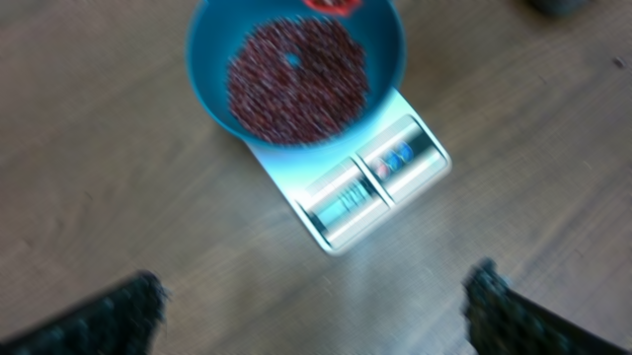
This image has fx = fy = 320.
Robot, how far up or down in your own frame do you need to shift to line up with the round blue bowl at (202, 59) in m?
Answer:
Looks like 0.045 m up.
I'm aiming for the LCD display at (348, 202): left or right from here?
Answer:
It's right for the LCD display at (348, 202).
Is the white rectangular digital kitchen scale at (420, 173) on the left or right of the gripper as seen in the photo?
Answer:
Right.
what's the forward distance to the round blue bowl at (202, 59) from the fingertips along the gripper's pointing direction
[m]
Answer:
About 0.205 m along the axis.
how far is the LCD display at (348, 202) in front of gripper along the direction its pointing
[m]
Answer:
Estimated 0.192 m.
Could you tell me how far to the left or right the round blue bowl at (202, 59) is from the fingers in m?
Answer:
Close to 0.093 m to the left.
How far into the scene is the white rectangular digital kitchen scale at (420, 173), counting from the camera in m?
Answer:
About 0.309 m.
